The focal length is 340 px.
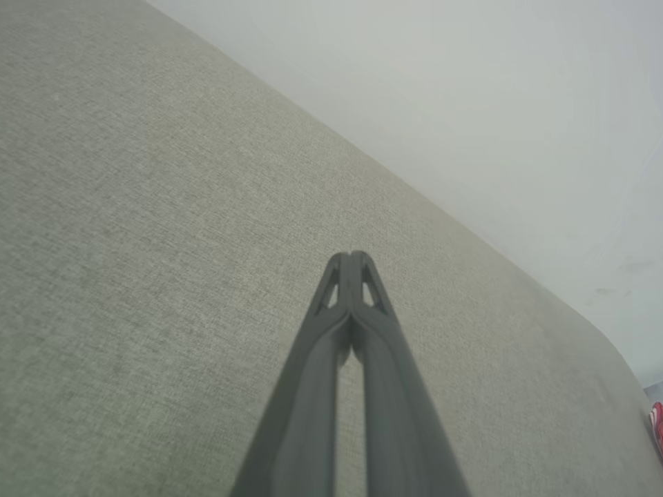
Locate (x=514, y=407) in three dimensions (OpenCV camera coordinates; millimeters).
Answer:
(162, 142, 283)

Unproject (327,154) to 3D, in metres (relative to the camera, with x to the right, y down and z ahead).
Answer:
(-0.004, -0.106, 0.378)

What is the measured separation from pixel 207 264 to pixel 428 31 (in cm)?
52.1

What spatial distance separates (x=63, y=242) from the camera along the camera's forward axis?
17.6 cm

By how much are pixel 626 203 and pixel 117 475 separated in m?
0.86

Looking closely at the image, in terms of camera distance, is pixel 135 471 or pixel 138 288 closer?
pixel 135 471

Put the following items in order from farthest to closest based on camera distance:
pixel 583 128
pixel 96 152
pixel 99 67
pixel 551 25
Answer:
pixel 583 128 → pixel 551 25 → pixel 99 67 → pixel 96 152

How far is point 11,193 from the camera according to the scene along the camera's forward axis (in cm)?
17.6

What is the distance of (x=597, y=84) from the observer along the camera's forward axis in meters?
0.50

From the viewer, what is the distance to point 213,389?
0.18m

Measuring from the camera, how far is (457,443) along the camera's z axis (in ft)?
0.76

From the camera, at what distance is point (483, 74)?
0.53 meters

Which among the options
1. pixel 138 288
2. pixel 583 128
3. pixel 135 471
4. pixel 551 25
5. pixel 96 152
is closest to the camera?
pixel 135 471

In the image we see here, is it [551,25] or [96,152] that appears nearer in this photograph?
[96,152]

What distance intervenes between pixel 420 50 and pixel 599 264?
632 millimetres

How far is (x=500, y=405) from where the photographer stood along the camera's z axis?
10.83 inches

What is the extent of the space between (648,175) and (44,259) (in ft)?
2.84

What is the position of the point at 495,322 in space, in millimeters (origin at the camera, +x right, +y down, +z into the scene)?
(177, 80, 348)

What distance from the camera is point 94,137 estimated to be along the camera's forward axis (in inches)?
8.75

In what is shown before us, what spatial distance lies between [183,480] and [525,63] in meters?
0.66

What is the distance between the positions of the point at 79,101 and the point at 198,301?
164 mm

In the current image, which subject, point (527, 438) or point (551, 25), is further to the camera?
point (551, 25)

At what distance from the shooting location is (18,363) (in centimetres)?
14.4
